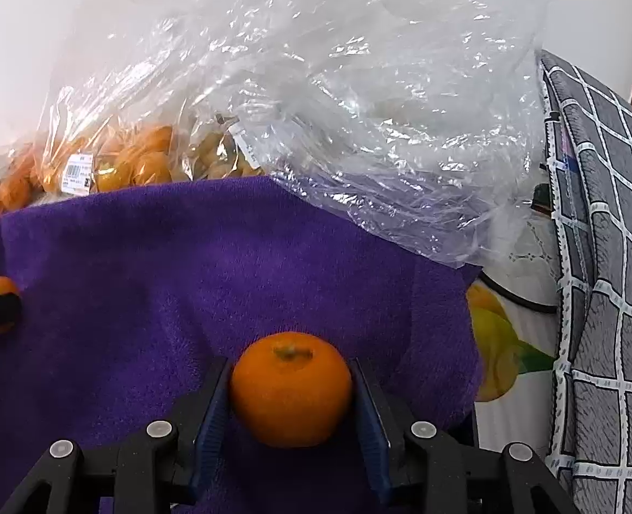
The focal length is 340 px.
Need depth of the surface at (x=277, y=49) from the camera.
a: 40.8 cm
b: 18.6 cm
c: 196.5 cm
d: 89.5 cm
b
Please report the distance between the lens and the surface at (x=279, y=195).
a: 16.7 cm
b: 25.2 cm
a
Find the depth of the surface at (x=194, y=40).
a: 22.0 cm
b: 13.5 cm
a
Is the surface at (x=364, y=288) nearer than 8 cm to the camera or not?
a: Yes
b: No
b
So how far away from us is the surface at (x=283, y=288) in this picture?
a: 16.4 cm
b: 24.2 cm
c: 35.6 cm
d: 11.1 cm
a
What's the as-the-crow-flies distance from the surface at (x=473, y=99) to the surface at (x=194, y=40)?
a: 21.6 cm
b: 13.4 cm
a
